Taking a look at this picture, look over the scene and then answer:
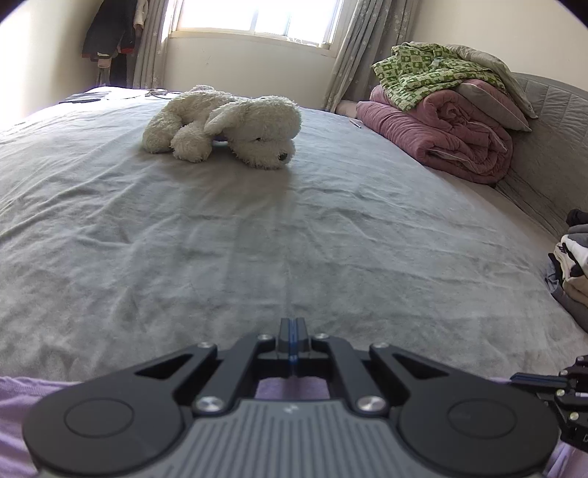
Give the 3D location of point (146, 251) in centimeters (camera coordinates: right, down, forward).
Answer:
(-12.2, -0.7, 21.0)

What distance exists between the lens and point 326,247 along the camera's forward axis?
276 millimetres

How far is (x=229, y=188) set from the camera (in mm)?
332

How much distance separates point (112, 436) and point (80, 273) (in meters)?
0.183

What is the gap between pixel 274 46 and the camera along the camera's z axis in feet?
5.850

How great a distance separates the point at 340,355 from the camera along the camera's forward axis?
90 millimetres

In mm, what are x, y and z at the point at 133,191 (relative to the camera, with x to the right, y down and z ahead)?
(-184, -80, 279)

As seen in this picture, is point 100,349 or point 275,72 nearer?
point 100,349

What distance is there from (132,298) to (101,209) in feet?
0.456

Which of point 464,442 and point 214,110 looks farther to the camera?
point 214,110

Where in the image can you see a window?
(257, 18)

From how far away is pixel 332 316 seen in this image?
20.3cm

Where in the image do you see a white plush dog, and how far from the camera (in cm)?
(235,127), 37.3 cm

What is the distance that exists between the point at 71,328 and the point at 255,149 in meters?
0.353

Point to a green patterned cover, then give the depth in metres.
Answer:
(418, 77), 0.778 metres

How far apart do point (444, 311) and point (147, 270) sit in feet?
0.881

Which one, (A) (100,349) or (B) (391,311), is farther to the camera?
(B) (391,311)

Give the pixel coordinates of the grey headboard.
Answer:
(551,121)

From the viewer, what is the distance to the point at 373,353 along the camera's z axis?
0.090m

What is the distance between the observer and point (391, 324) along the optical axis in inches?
8.17

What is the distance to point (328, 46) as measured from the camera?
1821 mm
